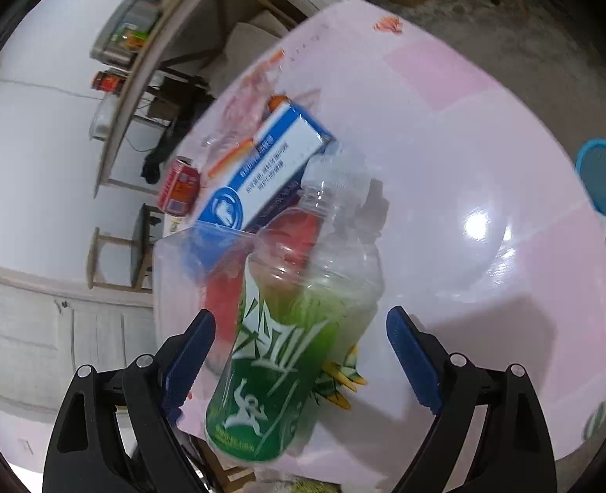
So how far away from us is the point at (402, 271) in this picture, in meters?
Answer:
0.134 m.
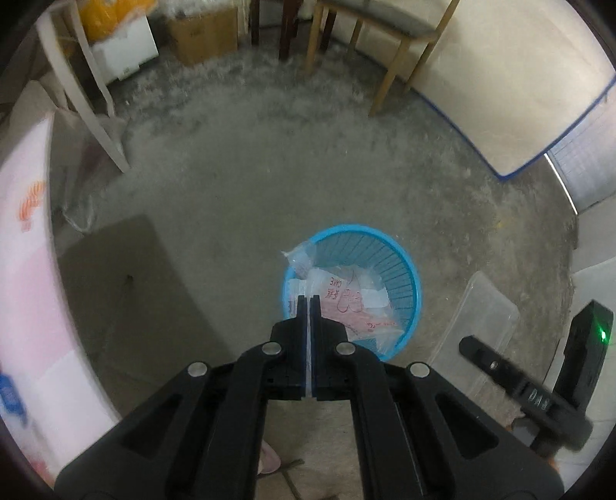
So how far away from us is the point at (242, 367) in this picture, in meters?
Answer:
0.067 m.
